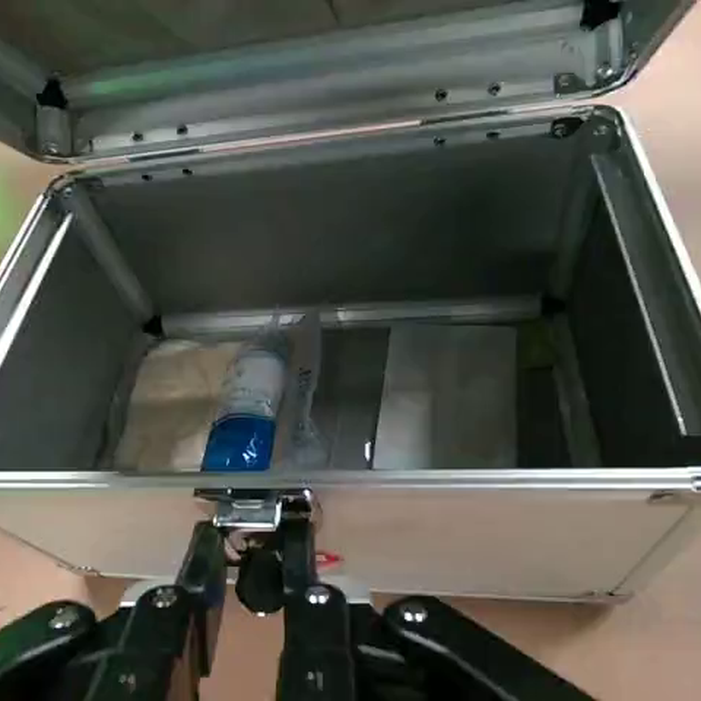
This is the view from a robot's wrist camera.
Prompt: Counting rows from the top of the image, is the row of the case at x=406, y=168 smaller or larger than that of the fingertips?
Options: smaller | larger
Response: smaller

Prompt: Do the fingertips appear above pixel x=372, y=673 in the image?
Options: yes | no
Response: yes

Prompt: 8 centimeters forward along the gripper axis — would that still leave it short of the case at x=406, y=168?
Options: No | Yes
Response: Yes

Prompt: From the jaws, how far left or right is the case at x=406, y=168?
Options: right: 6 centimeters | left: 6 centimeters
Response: right: 6 centimeters

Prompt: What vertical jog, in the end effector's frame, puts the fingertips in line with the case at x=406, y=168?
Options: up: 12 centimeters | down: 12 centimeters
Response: up: 12 centimeters

